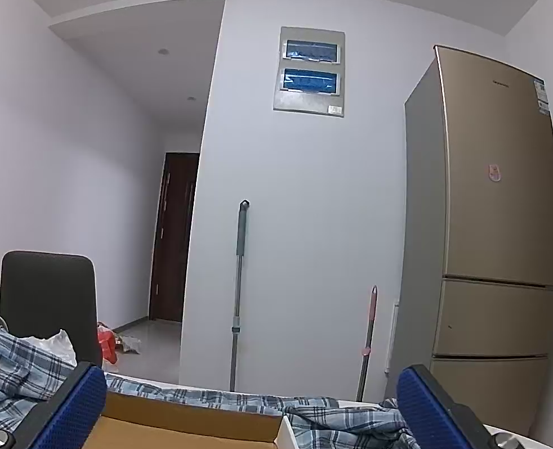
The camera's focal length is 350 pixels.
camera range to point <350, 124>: 1.6 metres
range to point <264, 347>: 1.4 metres
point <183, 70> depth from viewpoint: 2.7 metres
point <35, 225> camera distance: 2.0 metres
